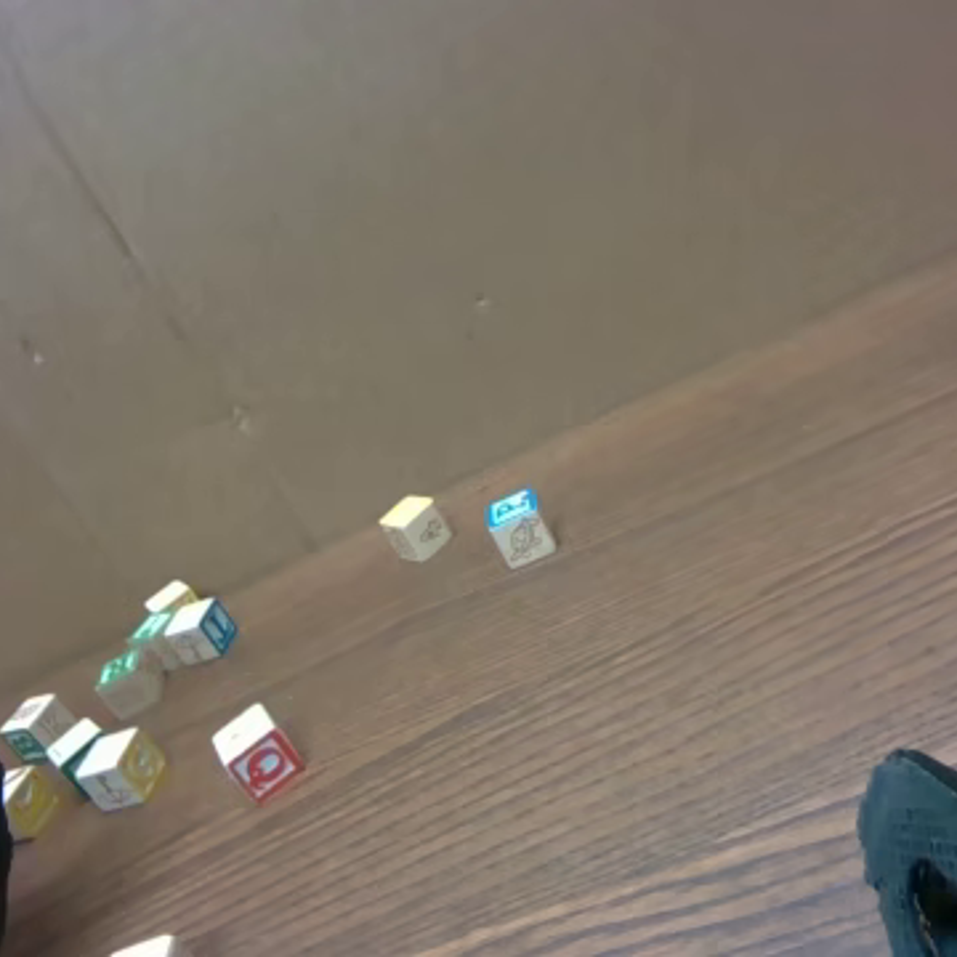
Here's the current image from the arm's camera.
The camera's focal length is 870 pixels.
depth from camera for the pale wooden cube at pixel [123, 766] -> Approximately 468mm.
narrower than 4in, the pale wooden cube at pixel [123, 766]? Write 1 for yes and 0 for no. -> 1
